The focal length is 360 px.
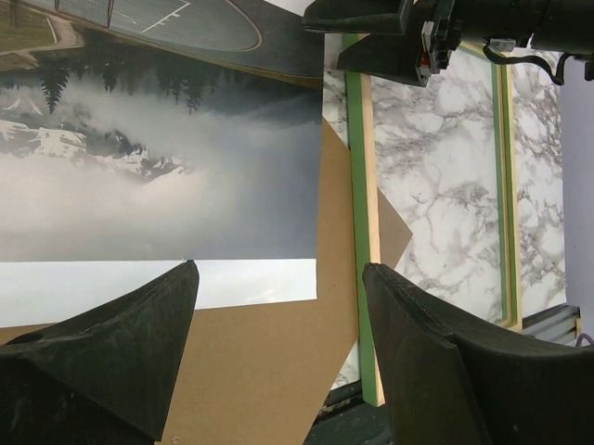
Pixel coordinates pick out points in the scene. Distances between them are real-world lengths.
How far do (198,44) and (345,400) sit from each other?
357mm

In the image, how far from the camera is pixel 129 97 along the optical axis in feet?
0.822

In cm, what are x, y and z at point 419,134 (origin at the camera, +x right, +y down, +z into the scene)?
(14.7, -11.3, 44.5)

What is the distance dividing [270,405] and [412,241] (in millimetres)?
243

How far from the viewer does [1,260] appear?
0.686ft

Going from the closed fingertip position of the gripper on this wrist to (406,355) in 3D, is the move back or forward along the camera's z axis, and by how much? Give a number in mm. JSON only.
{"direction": "back", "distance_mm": 50}

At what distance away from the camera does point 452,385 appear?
7.2 cm

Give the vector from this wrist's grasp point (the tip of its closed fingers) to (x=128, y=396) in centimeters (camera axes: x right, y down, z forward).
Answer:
(-3.5, 2.3, -6.1)

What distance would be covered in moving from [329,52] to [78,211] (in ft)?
0.892

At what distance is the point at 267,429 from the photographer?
308 millimetres

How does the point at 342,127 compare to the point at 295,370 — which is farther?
the point at 342,127

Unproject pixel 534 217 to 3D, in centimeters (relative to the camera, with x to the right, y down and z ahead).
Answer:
(41.4, -1.7, 63.5)

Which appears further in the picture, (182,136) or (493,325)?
(182,136)

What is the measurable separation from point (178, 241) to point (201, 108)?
10.4 cm

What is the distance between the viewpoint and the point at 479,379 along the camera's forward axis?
6.1 centimetres

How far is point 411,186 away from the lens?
17.08 inches

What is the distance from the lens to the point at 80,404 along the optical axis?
6.8cm

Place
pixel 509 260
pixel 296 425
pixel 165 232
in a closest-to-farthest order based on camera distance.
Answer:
pixel 165 232 → pixel 296 425 → pixel 509 260

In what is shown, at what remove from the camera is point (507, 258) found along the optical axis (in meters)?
0.556

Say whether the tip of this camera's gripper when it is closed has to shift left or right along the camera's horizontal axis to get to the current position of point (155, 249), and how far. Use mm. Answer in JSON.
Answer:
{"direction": "left", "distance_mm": 97}

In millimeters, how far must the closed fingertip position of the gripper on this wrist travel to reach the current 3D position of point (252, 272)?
159

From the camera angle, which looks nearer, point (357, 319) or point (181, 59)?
point (181, 59)

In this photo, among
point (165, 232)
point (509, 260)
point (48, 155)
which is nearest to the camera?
point (48, 155)

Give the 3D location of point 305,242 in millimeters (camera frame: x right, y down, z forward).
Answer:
(6, 14, 336)

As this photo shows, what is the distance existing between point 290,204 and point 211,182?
0.248 feet

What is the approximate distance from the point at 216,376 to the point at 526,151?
2.039 ft

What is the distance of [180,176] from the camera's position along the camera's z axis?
0.888 ft
